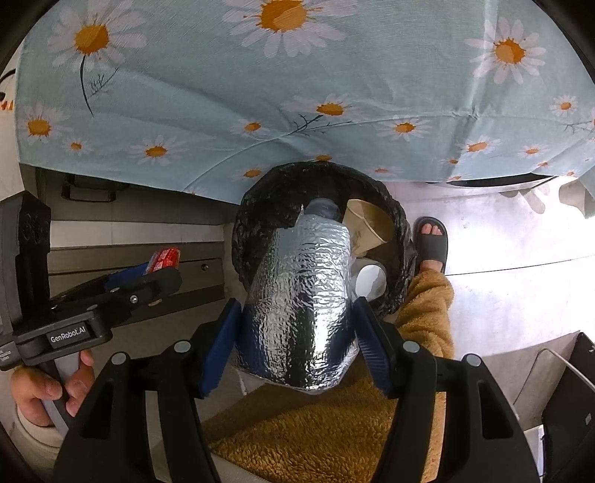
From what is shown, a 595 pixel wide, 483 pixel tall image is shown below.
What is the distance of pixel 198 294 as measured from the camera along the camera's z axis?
90.6 centimetres

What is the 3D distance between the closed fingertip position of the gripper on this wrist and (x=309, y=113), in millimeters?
136

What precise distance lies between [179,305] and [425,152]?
0.918 m

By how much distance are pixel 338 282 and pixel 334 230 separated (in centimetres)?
2.9

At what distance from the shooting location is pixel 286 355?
8.5cm

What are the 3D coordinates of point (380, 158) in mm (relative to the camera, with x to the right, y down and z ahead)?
(96, -99, 229)

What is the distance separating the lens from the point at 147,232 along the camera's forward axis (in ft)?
2.318

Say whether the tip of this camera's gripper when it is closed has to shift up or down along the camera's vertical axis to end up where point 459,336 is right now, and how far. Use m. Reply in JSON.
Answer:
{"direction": "down", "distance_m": 0.260}

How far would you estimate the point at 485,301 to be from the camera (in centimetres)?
53.3

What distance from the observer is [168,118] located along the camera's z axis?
0.423ft

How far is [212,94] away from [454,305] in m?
0.792

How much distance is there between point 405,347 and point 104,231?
816 millimetres

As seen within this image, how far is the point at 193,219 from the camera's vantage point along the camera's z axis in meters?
0.886

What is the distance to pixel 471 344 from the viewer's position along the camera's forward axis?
0.546 meters

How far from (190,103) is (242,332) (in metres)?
0.145

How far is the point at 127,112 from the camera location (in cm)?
10.5

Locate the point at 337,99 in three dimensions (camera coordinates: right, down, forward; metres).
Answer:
(0.029, -0.099, 0.128)

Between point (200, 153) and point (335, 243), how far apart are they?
0.167 meters

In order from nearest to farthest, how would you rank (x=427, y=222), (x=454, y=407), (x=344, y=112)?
(x=454, y=407), (x=344, y=112), (x=427, y=222)

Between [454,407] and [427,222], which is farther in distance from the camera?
[427,222]

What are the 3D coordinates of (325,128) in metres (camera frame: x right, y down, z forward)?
(0.026, -0.099, 0.172)

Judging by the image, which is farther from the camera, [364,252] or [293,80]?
[364,252]

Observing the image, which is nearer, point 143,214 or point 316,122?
point 316,122

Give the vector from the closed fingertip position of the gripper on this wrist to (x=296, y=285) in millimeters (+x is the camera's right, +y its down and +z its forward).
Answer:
(0, -19, -24)

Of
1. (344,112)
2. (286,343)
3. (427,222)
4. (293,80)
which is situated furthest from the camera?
(427,222)

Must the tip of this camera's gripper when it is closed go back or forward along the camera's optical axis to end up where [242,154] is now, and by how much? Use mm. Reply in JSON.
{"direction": "forward", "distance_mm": 90}

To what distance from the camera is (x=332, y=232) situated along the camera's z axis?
0.120 m
